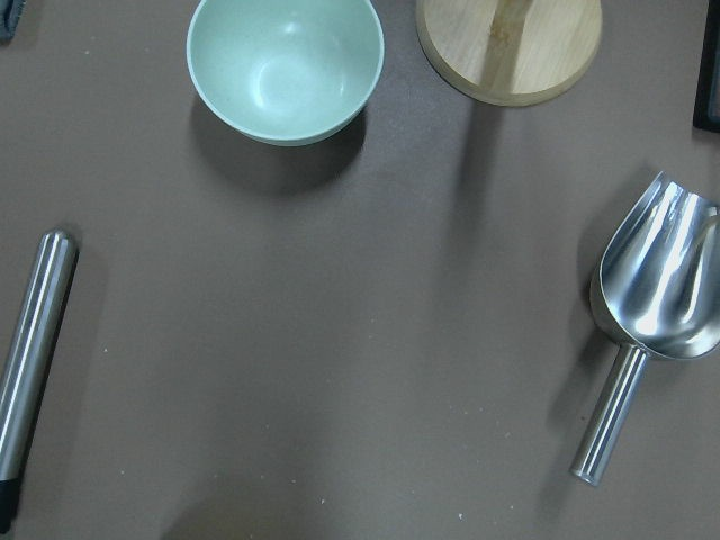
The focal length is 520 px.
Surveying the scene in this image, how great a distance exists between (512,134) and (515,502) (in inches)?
10.81

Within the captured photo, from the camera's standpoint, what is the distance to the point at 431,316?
1.266 feet

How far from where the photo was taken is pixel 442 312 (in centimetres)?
38.7

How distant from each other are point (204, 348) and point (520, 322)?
0.766 feet

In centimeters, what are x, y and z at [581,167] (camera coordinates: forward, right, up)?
(40.7, 17.2, 7.9)

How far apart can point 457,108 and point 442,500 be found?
0.964 ft

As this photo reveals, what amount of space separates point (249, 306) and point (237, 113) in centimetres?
14.2

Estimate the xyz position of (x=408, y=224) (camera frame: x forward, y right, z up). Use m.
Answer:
(0.396, 0.036, 0.033)

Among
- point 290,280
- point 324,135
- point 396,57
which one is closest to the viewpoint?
point 324,135

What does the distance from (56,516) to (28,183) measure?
242 mm

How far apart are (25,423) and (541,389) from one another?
14.26 inches

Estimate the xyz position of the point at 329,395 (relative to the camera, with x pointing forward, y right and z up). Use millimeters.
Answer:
(376, -23, -92)

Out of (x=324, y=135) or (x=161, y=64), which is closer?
(x=324, y=135)

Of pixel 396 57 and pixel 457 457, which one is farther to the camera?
pixel 396 57

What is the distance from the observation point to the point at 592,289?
0.365 m

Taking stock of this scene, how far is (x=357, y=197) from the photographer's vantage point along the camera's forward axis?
0.398 meters

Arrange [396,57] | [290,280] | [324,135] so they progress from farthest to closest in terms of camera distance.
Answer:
[396,57] > [290,280] > [324,135]

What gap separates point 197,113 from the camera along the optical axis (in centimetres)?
40.4

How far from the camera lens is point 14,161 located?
1.293 ft

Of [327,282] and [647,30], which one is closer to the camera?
[327,282]

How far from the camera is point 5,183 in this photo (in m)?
0.391

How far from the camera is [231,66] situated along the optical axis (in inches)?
15.24

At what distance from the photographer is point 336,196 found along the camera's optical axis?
0.398 m
